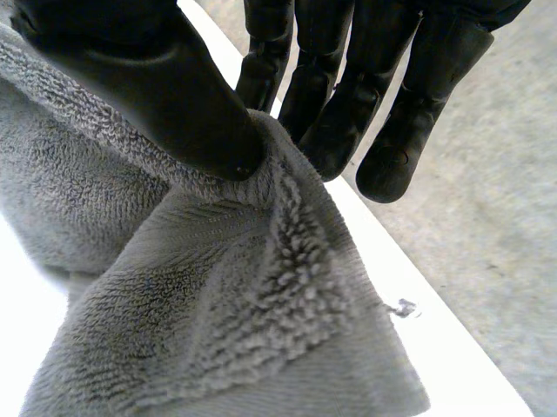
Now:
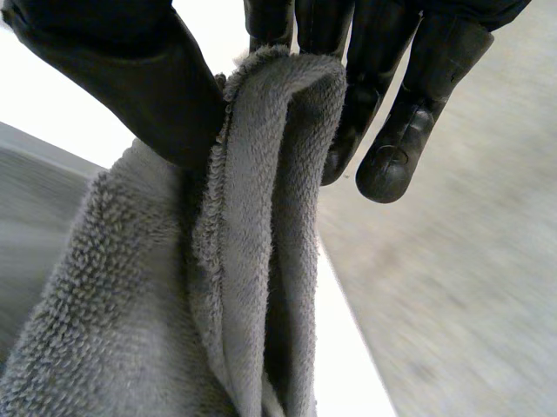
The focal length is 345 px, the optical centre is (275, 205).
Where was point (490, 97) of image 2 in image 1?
out of view
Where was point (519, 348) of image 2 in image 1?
[461, 143]
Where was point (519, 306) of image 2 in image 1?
[455, 110]
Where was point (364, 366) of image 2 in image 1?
[350, 200]
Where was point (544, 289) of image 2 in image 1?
[470, 89]
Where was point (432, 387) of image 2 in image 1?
[406, 198]
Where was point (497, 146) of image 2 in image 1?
out of view
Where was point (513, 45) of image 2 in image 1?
out of view
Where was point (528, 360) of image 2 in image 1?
[469, 148]
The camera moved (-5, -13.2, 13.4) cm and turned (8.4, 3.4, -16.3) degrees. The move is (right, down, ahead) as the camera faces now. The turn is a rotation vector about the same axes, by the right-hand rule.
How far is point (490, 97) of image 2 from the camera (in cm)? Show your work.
Match in image 1: out of view, so can't triangulate
Depth by eye ≈ 54.9 cm
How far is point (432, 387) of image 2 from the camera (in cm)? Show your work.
Match in image 1: (406, 198)
Lens distortion: small
With the camera's turn undone = (406, 198) rotated by (-8.4, -3.4, 16.3) degrees = (375, 282)
Parallax in y = 282 - 387 = -105 px
Pixels from centre = 282 - 205 = 77 px
Depth = (focal length * move down - pixels from centre * move ahead) / parallax = (345 * (-13.2) - 77 * 13.4) / (-105) = (-4554 - 1031.8) / (-105) = -5585.8 / (-105) = 53.2 cm
